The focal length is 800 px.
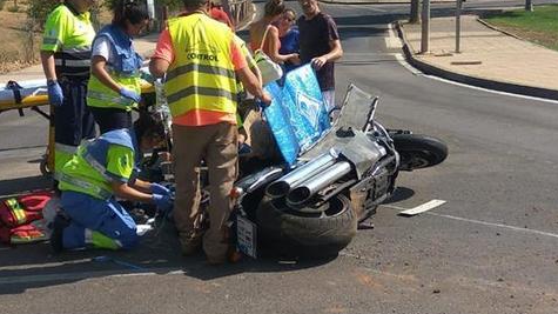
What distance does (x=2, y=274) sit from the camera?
5230 mm

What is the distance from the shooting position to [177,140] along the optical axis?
5179mm

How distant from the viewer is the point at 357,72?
58.2 ft

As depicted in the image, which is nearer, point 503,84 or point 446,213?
point 446,213

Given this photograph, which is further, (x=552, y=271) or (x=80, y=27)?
(x=80, y=27)

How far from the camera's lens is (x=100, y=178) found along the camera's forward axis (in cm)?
539

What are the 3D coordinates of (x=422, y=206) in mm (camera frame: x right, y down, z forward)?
(1183, 405, 6589)

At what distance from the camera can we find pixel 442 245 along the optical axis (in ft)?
18.3

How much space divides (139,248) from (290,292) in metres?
1.38

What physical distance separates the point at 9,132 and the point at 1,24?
93.3 feet

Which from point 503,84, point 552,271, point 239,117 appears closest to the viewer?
point 552,271

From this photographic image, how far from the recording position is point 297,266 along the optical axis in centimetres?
520

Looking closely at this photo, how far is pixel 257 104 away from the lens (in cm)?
569

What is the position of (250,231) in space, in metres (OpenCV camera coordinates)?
(-0.18, 0.47, 5.13)

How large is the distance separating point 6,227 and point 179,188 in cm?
144

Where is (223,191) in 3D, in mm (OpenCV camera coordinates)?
(-356, 218, 5169)

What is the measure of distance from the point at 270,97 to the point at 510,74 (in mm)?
11136

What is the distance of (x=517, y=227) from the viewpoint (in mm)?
5957

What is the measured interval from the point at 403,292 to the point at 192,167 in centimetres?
156

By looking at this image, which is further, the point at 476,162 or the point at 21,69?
the point at 21,69

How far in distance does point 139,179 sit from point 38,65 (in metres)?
15.0

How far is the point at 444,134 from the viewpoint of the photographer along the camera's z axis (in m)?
9.88

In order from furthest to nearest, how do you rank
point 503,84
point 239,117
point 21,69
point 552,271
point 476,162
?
point 21,69 > point 503,84 > point 476,162 > point 239,117 > point 552,271
